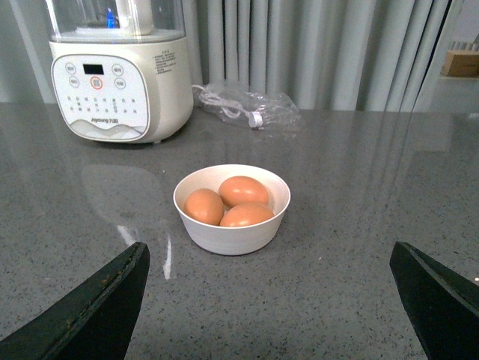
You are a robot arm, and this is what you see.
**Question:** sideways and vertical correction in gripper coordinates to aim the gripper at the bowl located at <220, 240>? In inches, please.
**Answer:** It's 1.0 in left and 4.3 in down.

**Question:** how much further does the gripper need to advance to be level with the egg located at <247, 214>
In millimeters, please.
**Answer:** 151 mm in the pointing direction.

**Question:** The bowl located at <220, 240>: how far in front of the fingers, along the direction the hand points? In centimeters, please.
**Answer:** 13.1 cm or so.

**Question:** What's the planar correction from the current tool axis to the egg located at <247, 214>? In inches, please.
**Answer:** Move the gripper 0.1 in left and 3.7 in down.

